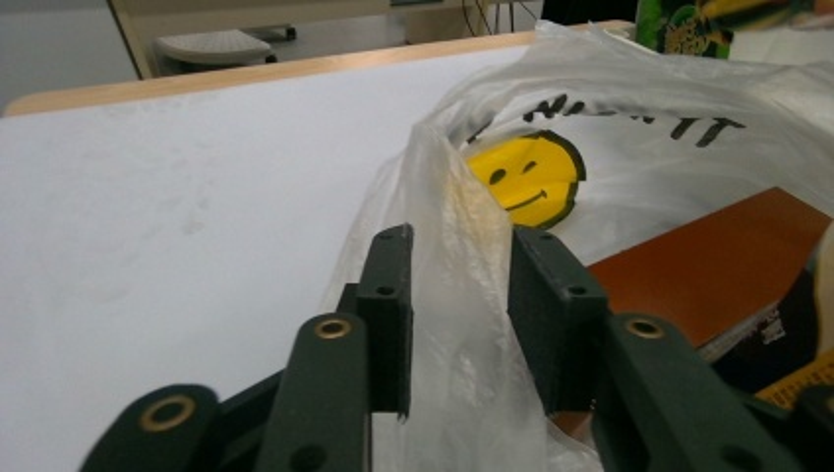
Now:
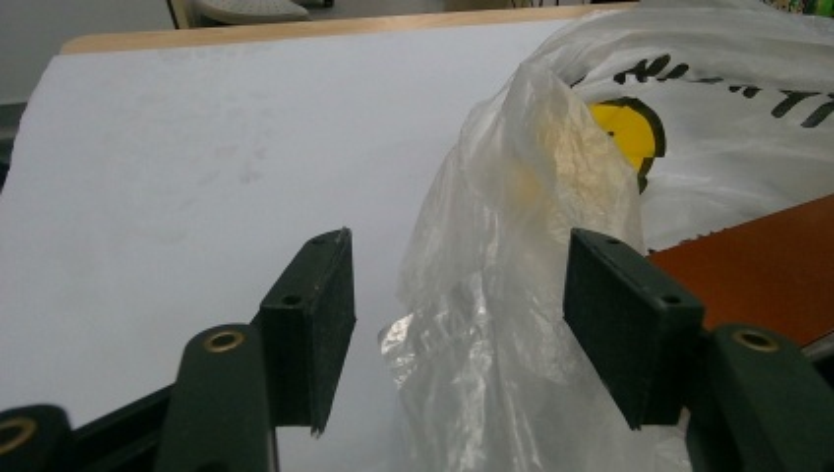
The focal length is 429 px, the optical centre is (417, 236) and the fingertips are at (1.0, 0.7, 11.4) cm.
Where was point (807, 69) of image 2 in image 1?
[684, 100]
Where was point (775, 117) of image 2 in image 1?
[674, 139]
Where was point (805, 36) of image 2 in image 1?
[674, 74]
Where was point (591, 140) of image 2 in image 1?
[469, 192]
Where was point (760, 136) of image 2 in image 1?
[663, 157]
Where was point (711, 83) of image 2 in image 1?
[608, 116]
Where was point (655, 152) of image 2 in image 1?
[578, 177]
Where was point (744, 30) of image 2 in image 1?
[626, 69]
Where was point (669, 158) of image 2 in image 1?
[592, 180]
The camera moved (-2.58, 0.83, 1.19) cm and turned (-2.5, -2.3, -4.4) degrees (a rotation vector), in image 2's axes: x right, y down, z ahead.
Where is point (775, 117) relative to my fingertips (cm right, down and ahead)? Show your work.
Match in image 1: (674, 139)
Lens distortion: small
Without the rotation = (674, 139) rotated by (2.5, 2.3, 4.4) degrees = (708, 138)
Disparity in x = 708 − 775 = -67 px
Pixels from centre = 708 − 417 = 291 px
Depth = (focal length × move right − pixels from centre × move ahead) ÷ disparity = (429 × (-2.58) − 291 × 1.19) ÷ (-67) = (-1106.82 − 346.29) ÷ (-67) = -1453.11 ÷ (-67) = 21.7 cm
Right of the camera ≈ 18.4 cm
Down from the camera ≈ -6.1 cm
Offset = (right, down, depth) − fingertips = (18.4, -6.1, 21.7) − (1.0, 0.7, 11.4) = (17.4, -6.8, 10.3) cm
Between the fingers? no
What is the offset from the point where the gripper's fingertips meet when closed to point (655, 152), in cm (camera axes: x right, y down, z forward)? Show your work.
Match in image 1: (578, 177)
Lens distortion: small
Without the rotation = (578, 177) rotated by (2.5, 2.3, 4.4) degrees = (604, 170)
Disparity in x = 604 − 655 = -51 px
Pixels from centre = 604 − 417 = 187 px
Depth = (focal length × move right − pixels from centre × move ahead) ÷ disparity = (429 × (-2.58) − 187 × 1.19) ÷ (-51) = (-1106.82 − 222.53) ÷ (-51) = -1329.35 ÷ (-51) = 26.1 cm
Right of the camera ≈ 14.7 cm
Down from the camera ≈ -5.2 cm
Offset = (right, down, depth) − fingertips = (14.7, -5.2, 26.1) − (1.0, 0.7, 11.4) = (13.7, -5.9, 14.7) cm
Between the fingers? no
